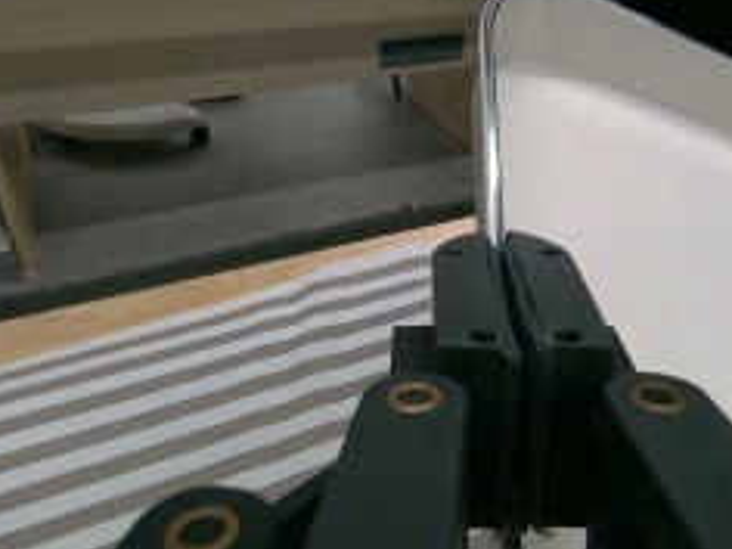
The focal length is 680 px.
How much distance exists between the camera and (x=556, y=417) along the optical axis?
0.077m

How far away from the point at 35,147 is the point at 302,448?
1735 millimetres

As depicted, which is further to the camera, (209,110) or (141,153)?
(209,110)

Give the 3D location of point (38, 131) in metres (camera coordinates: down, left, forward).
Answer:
(-0.384, 0.871, 1.868)

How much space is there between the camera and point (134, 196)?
1638 mm

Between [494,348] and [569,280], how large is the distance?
2.0 centimetres

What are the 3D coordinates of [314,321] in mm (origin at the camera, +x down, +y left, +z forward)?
(28, 30, 415)

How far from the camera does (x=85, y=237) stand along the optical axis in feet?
4.910

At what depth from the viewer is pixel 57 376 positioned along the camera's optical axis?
1.250 feet

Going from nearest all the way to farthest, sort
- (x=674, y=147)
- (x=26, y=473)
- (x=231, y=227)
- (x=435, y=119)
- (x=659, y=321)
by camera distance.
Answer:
(x=659, y=321)
(x=674, y=147)
(x=26, y=473)
(x=231, y=227)
(x=435, y=119)

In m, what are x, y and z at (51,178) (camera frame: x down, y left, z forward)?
(-0.235, 0.759, 1.695)

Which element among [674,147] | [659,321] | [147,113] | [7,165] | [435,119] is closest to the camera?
[659,321]

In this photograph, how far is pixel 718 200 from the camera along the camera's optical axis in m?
0.211

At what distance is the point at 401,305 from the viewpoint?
0.429 meters

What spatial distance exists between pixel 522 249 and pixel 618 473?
0.143ft

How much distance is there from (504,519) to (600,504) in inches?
0.49

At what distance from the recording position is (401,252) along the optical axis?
47.6 cm

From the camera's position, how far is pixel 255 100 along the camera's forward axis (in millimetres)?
2075

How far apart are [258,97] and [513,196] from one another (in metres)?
2.021

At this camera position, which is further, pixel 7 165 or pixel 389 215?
pixel 389 215

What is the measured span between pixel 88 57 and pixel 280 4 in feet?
1.209

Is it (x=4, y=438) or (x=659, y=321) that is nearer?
(x=659, y=321)

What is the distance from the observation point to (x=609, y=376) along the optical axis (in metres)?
0.076
